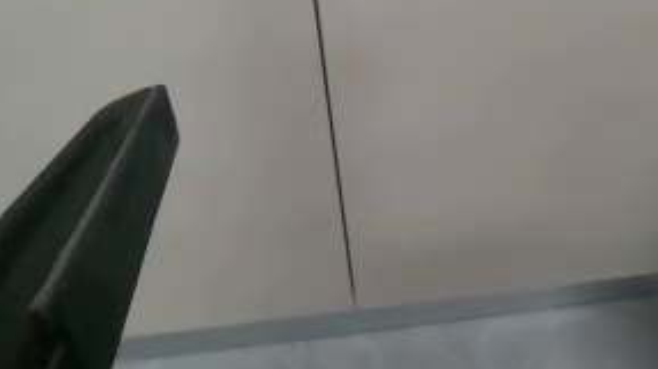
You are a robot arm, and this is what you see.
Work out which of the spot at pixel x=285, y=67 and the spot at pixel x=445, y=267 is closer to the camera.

the spot at pixel x=285, y=67

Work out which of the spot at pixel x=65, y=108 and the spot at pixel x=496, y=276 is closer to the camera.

the spot at pixel x=65, y=108

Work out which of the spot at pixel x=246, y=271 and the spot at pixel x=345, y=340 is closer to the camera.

the spot at pixel x=246, y=271

